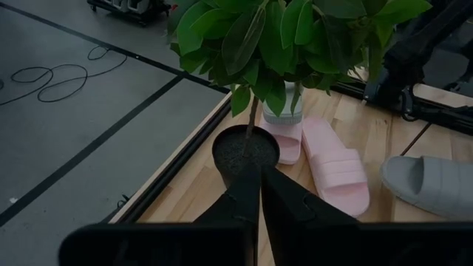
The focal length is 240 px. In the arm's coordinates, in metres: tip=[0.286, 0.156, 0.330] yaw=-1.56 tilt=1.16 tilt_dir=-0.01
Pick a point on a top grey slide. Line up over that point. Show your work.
Top grey slide: pixel (429, 180)
Going straight down, the gripper lands: below the image
Offset right in the image ~ 0.321 m
Offset up in the image ~ 0.170 m
Image right, in the arm's axes = (cos(yaw), sin(yaw)) = (cos(-1.56), sin(-1.56)) = (0.011, -1.000)
Image up, in the arm's axes = (-sin(yaw), cos(yaw)) = (1.000, 0.011)
Move = offset right * image right + offset up * image up = 0.321 * (0.011, -1.000) + 0.170 * (1.000, 0.011) = (0.174, -0.319) m
Target = tip + move = (0.286, 0.156) + (0.174, -0.319) = (0.460, -0.163) m
Length of the move = sqrt(0.174**2 + (-0.319)**2) = 0.363 m
Lined up before moving (within 0.02 m)? 0.363 >= 0.02, so no
